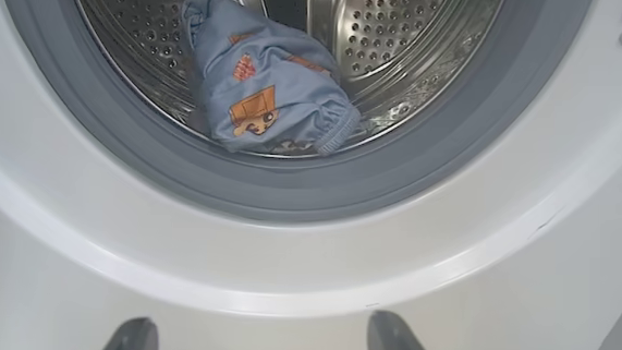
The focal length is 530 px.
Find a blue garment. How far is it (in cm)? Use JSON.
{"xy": [273, 103], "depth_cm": 38.6}
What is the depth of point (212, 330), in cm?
40.4
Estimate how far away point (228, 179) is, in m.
0.350
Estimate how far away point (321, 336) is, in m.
0.416
